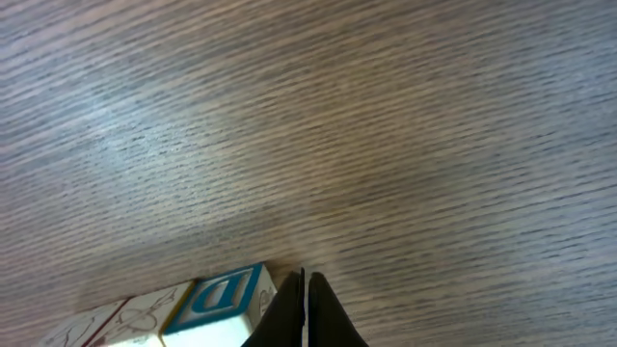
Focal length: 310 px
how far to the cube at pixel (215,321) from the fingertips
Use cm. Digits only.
2.9
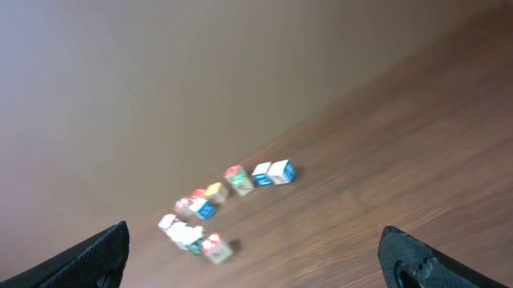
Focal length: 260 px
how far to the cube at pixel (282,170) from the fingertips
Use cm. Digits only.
34.8
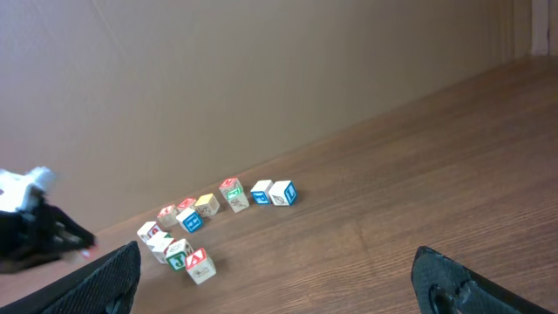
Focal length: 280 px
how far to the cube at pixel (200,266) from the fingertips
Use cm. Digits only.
31.5
